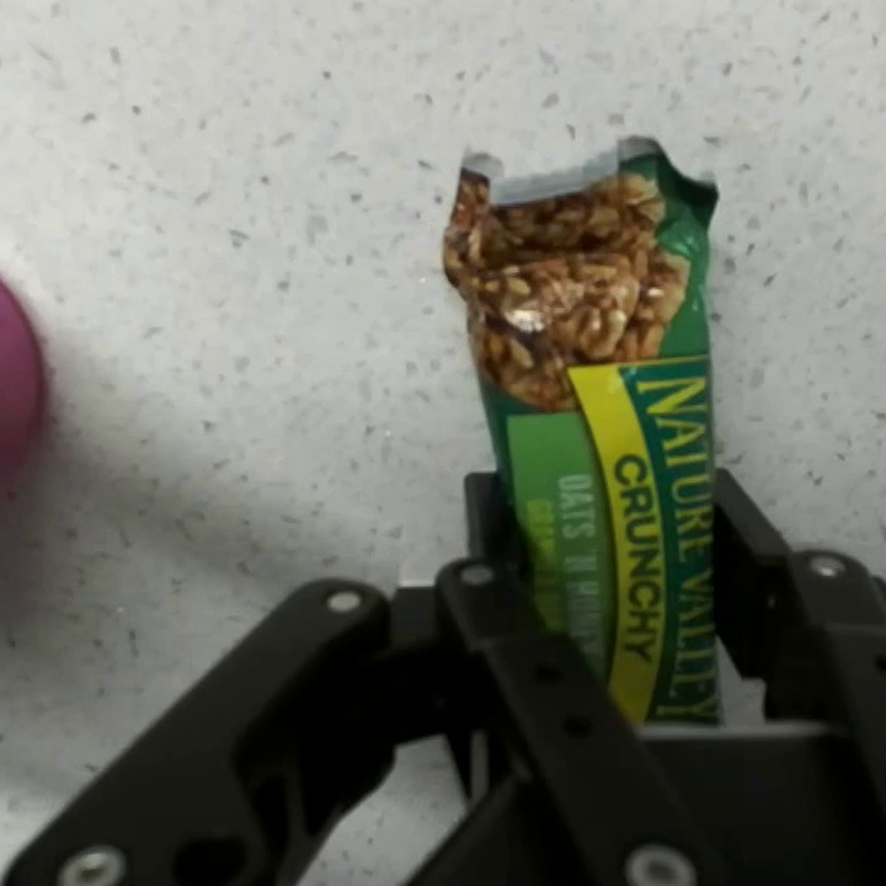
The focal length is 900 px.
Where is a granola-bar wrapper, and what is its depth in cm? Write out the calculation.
Pixel: (572, 244)
Opposite edges: (491, 432), (711, 430)
Size in pixels = √((711 - 491)² + (432 - 430)²) = 220 px
True size ≈ 3.5 cm
Depth = focal length · true size / size in pixels = 900 · 3.5 / 220 = 14.3 cm
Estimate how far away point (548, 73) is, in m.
0.162
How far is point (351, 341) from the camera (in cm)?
17.7
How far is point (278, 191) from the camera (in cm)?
16.8
